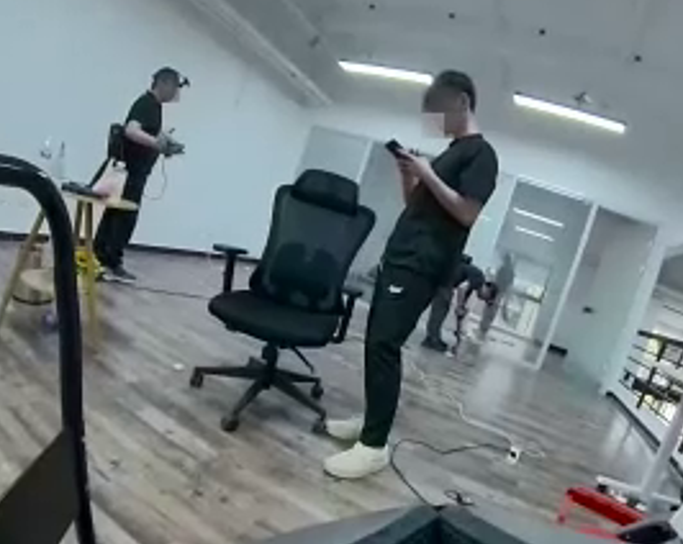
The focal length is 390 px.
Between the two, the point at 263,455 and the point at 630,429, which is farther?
the point at 630,429

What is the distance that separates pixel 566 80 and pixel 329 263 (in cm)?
417.0

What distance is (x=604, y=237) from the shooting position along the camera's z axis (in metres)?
4.50

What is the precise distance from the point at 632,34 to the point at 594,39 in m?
0.44

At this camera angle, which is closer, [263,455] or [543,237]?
[263,455]

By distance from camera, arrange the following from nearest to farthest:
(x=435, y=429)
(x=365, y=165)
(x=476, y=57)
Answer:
1. (x=435, y=429)
2. (x=476, y=57)
3. (x=365, y=165)

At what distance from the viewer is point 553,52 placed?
146.84 inches

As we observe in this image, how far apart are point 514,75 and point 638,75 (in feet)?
5.11

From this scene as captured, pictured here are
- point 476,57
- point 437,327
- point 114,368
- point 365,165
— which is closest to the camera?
point 114,368

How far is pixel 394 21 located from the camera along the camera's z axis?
454.9cm

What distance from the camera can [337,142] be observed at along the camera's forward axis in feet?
19.00

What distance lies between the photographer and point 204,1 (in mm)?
3654

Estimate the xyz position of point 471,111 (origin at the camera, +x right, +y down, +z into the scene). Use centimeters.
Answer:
(50.5, -67.2, 149.3)

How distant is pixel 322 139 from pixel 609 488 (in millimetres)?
5658

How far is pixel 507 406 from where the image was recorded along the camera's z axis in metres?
2.62

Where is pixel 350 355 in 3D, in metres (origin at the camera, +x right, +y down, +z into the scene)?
(0.058, 0.629, 2.910)

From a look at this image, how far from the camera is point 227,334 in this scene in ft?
8.42

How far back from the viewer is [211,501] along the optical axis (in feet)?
3.41

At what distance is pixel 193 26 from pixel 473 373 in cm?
469.0

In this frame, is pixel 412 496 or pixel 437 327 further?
pixel 437 327

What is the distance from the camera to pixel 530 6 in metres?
3.30

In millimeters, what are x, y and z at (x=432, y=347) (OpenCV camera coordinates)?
(941, 790, 3923)

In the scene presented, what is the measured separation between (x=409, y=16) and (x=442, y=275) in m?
4.33
